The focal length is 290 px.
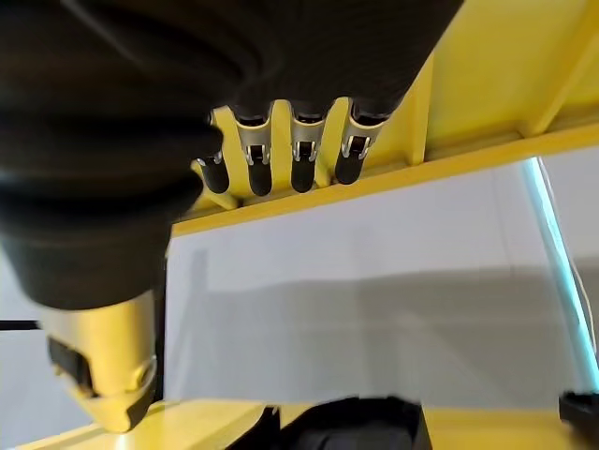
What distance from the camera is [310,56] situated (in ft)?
0.204

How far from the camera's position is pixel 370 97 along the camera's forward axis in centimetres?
8.3

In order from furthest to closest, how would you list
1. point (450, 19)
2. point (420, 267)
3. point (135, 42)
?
point (420, 267), point (450, 19), point (135, 42)

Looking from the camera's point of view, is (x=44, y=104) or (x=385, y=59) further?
(x=385, y=59)

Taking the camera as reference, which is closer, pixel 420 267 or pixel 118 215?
pixel 118 215

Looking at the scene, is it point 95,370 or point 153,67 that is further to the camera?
point 95,370

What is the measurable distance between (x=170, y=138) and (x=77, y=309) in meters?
0.052

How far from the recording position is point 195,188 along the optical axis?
67 mm

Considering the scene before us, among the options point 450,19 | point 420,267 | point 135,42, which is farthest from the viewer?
point 420,267

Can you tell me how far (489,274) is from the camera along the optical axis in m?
0.650

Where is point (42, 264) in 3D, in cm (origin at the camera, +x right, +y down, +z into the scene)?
(-4.7, 0.5, 5.8)

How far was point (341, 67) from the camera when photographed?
0.217 feet

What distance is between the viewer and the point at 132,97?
1.83 inches

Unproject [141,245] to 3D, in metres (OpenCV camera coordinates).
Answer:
(-0.031, 0.001, 0.064)

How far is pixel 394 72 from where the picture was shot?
71 mm

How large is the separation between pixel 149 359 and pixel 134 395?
0.022 meters

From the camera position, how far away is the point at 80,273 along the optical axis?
6.3 centimetres

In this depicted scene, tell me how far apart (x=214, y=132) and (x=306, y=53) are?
0.99 inches

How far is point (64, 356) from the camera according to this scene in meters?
0.098

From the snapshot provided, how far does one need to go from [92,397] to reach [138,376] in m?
0.021

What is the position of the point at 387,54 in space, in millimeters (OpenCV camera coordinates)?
(23, -41, 66)

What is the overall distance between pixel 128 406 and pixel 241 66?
0.157 metres
